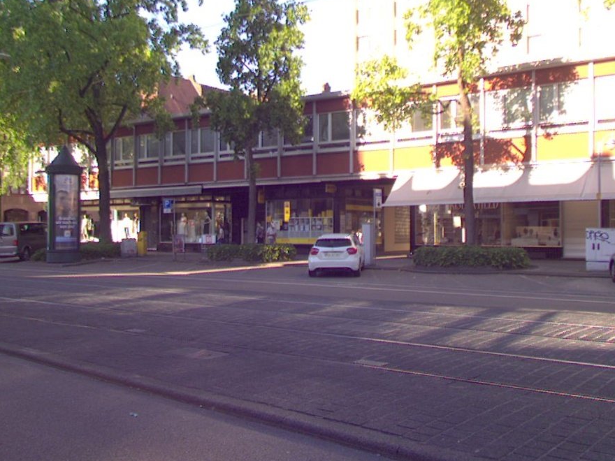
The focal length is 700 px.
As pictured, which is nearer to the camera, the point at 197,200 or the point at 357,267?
the point at 357,267

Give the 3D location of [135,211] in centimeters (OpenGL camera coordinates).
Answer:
(-1158, 121, -4707)

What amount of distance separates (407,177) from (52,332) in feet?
81.0

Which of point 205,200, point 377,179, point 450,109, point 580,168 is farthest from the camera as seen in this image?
point 205,200

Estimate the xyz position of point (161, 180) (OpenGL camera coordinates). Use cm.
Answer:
(-868, 289, -4149)

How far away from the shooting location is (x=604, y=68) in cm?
2676

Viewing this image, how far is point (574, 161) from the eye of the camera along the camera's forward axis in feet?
90.2

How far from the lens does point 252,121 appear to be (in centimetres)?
3032

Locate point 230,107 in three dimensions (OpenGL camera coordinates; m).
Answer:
(-3.29, 5.12, -29.79)

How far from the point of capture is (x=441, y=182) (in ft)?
101

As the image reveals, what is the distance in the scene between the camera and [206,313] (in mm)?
11292

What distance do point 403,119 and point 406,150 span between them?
18.8 ft

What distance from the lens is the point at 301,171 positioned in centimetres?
3558

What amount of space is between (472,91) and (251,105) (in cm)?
957

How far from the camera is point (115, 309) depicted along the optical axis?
485 inches

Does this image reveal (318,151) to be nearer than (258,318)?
No

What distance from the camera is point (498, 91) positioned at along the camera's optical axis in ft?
96.7

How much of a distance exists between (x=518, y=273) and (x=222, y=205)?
22.5m

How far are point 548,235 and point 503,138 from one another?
492cm

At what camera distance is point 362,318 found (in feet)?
35.3

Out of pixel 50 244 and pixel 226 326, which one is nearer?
pixel 226 326

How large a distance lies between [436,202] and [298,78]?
26.5 feet

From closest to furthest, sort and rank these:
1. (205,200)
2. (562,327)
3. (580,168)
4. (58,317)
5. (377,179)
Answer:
(562,327) < (58,317) < (580,168) < (377,179) < (205,200)
